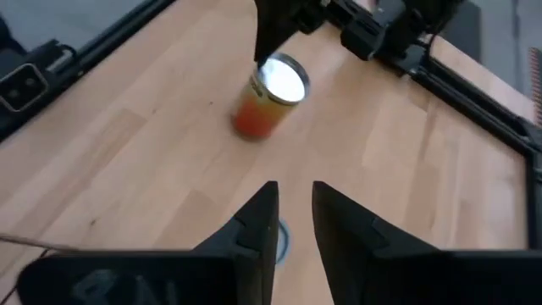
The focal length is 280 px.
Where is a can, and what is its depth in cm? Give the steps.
Position in the image: (275, 90)
Edges: (249, 79), (286, 114)
Size in pixels = √((286 − 249)² + (114 − 79)²) = 51 px
Actual size ≈ 5.9 cm
Depth = focal length × actual size ÷ size in pixels = 280 × 5.9 ÷ 51 = 32.4 cm
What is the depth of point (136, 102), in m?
0.347
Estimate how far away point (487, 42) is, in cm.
252.2
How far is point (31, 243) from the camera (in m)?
0.256
